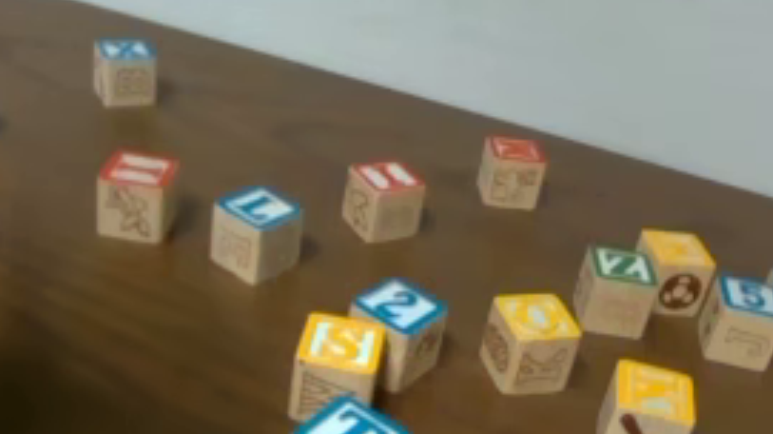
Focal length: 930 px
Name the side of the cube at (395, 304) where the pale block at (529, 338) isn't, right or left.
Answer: left
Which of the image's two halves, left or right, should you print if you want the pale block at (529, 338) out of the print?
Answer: left
